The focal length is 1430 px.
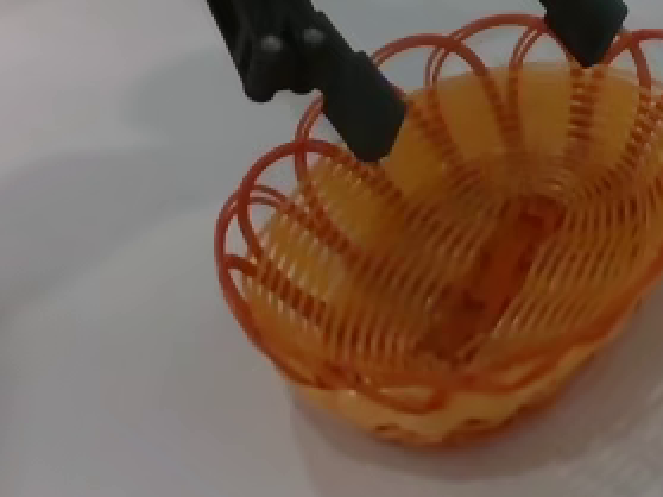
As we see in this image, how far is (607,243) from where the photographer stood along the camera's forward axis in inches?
16.47

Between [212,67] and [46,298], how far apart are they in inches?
5.51

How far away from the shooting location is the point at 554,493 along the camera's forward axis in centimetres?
35.1

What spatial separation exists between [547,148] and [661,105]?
0.142 feet

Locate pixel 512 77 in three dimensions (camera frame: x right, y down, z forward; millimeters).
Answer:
(57, -55, 454)

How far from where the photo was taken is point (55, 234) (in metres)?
0.474

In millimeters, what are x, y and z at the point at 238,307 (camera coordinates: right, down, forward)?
(-25, 16, 391)

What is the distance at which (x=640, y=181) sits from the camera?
0.424 metres

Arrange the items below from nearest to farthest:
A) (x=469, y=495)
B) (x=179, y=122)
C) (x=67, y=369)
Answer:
(x=469, y=495) < (x=67, y=369) < (x=179, y=122)

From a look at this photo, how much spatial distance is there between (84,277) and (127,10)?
182mm

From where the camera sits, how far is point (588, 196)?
1.436ft

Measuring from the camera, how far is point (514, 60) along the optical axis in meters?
0.465

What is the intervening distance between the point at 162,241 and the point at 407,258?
8.2 cm

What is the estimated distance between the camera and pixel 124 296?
0.441 meters

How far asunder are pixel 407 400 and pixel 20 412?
0.378 ft

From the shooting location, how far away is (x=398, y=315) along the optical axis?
0.411 m

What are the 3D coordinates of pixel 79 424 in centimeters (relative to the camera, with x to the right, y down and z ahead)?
(-6.8, 4.8, 39.8)

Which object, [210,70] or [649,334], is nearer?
[649,334]

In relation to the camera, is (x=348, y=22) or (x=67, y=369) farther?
(x=348, y=22)

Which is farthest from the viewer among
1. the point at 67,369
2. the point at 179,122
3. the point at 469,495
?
the point at 179,122

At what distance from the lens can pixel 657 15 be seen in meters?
0.536

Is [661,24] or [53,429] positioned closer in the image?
[53,429]
